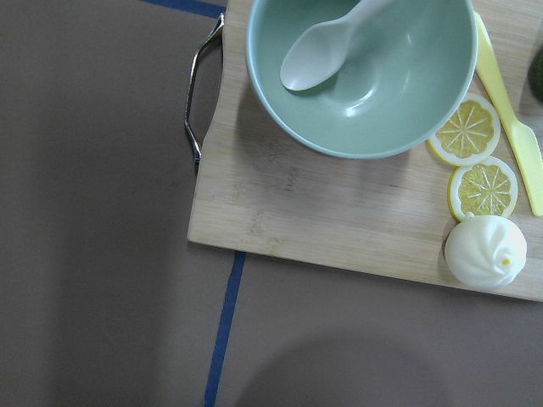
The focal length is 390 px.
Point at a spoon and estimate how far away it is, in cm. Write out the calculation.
Pixel: (317, 54)
Edge pixels: (314, 25), (348, 51)
Size in the image = √((348 - 314)² + (51 - 25)²) = 43 px
Actual size ≈ 2.9 cm
Distance from the camera = focal length × actual size / size in the image = 390 × 2.9 / 43 = 26.3 cm
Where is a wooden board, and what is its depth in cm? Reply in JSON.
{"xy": [272, 197], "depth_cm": 30.6}
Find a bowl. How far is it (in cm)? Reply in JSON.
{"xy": [402, 82], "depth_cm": 27.1}
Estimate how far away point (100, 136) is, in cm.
30.3
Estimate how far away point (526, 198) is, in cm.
32.4
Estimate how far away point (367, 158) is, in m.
0.233
